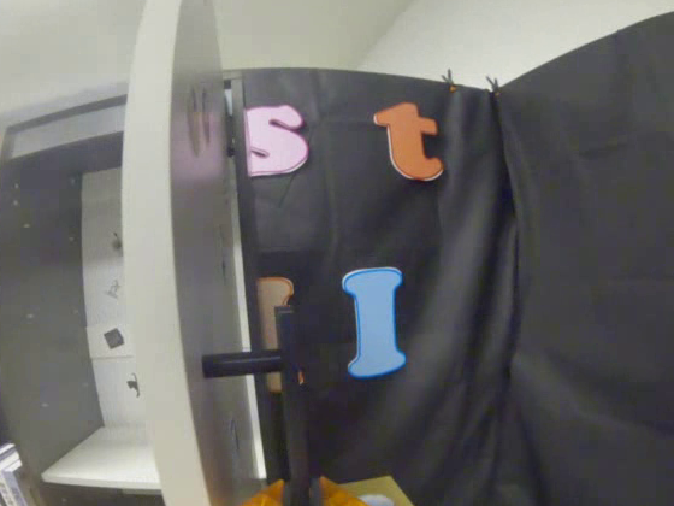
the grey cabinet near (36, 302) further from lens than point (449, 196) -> no
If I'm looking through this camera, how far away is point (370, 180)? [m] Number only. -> 1.071
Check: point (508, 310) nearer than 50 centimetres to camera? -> no
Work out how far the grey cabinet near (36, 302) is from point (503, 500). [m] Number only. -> 1.452
